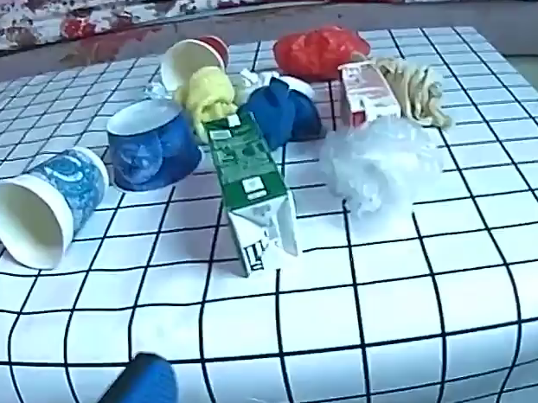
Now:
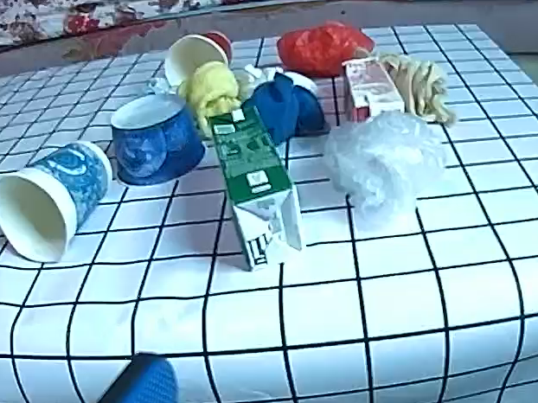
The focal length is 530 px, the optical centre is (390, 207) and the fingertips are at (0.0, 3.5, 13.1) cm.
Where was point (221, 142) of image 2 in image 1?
[217, 147]
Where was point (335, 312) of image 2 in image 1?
[331, 318]
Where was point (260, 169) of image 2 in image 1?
[256, 175]
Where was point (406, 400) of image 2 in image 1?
out of view
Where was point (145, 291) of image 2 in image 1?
[142, 297]
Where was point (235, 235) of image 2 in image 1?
[231, 241]
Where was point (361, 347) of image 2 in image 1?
[358, 352]
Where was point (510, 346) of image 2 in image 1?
[508, 351]
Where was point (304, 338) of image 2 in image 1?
[300, 344]
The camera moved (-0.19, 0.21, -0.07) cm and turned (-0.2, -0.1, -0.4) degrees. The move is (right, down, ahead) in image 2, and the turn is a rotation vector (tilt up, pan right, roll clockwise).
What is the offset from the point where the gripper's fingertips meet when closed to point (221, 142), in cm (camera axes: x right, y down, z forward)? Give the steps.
Match in image 1: (217, 147)
Lens distortion: small
Without the rotation = (217, 147) rotated by (0.2, 0.1, 0.4) degrees = (218, 144)
Shift in x = 218 - 221 = -3 px, too small to triangulate
Depth ≈ 34.6 cm
Right of the camera ≈ -11.5 cm
Down from the camera ≈ -4.4 cm
From the fingertips = (right, down, depth) - fingertips = (-11.5, -4.4, 34.6) - (0.0, 3.5, 13.1) = (-11.5, -7.9, 21.5) cm
Is that point where the fingertips would close? no
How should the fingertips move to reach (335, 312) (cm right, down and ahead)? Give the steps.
Match in image 1: (331, 318)
Lens distortion: small
Without the rotation = (331, 318) rotated by (0.2, 0.1, 0.4) degrees = (331, 316)
Shift in x = 331 - 335 = -4 px, too small to triangulate
Depth ≈ 29.2 cm
Right of the camera = (x - centre x) · depth / focal length = (335 - 390) · 29.2 / 530 = -3.0 cm
Down from the camera = (y - centre y) · depth / focal length = (312 - 207) · 29.2 / 530 = 5.8 cm
From the fingertips = (right, down, depth) - fingertips = (-3.0, 5.8, 29.2) - (0.0, 3.5, 13.1) = (-3.0, 2.3, 16.1) cm
Is that point where the fingertips would close? no
